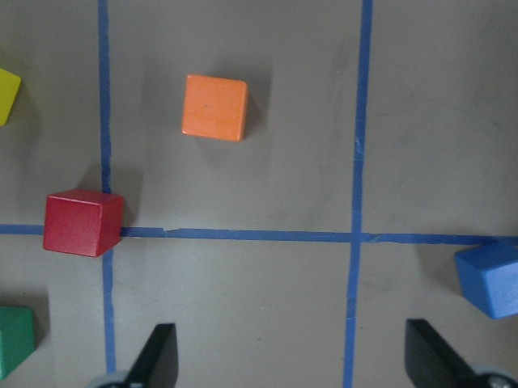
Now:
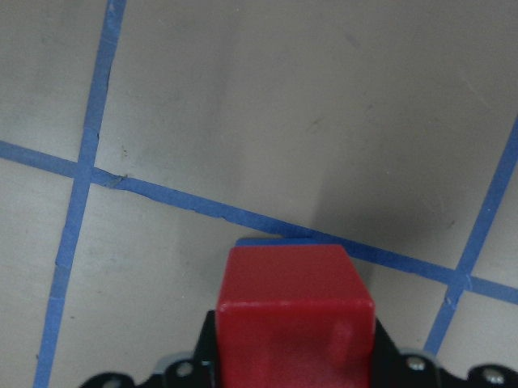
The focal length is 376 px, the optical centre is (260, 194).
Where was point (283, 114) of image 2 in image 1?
[465, 174]
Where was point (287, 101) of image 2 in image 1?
[466, 166]
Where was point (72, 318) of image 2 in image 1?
[362, 328]
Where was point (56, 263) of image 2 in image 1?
[347, 296]
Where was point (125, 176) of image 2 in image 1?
[381, 233]
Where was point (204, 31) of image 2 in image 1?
[412, 141]
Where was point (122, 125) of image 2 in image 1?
[374, 204]
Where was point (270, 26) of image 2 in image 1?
[448, 128]
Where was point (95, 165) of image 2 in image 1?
[362, 231]
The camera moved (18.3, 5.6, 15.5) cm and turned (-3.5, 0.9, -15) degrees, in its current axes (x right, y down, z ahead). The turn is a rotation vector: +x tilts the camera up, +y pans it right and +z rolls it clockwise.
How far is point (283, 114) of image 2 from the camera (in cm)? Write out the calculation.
Same point in image 1: (465, 174)
Lens distortion: small
With the camera's turn undone = (465, 174) rotated by (3.5, -0.9, 15) degrees = (459, 204)
Disparity in x = 459 - 283 = 176 px
Pixels from centre = 459 - 260 = 199 px
Depth = (focal length · move right - pixels from centre · move ahead) / disparity = (376 · 18.3 - 199 · 15.5) / 176 = (6880.8 - 3084.5) / 176 = 3796.3 / 176 = 21.6 cm
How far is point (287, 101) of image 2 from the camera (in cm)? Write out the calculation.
Same point in image 1: (466, 166)
Lens distortion: small
With the camera's turn undone = (466, 166) rotated by (3.5, -0.9, 15) degrees = (462, 197)
Disparity in x = 462 - 287 = 175 px
Pixels from centre = 462 - 260 = 202 px
Depth = (focal length · move right - pixels from centre · move ahead) / disparity = (376 · 18.3 - 202 · 15.5) / 175 = (6880.8 - 3131) / 175 = 3749.8 / 175 = 21.4 cm
